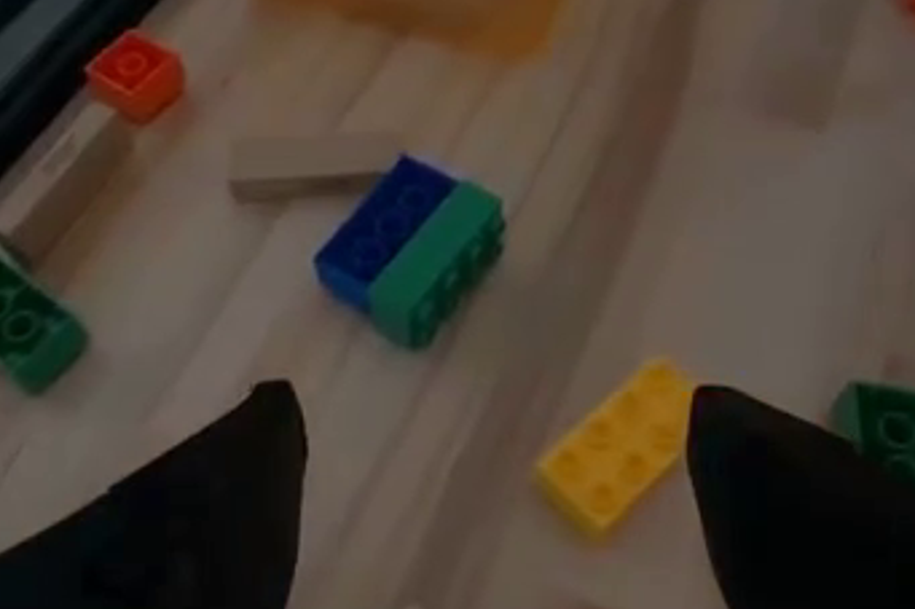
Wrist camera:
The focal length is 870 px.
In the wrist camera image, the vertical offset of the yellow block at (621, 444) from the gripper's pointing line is 10 centimeters down.
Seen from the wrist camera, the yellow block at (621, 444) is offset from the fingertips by 6 centimeters right.
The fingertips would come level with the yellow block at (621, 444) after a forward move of 17 centimeters.
